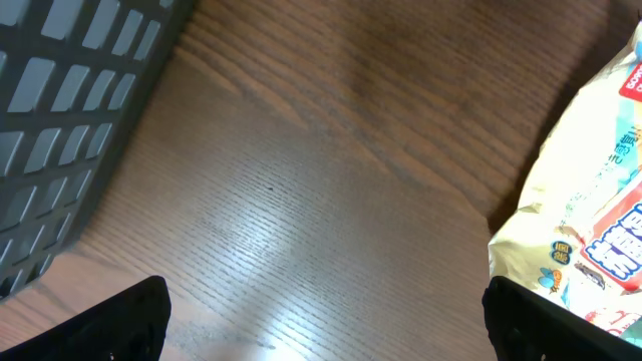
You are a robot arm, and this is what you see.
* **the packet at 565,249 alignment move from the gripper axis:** right by 165 millimetres, then down by 66 millimetres
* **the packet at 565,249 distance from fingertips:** 206 millimetres
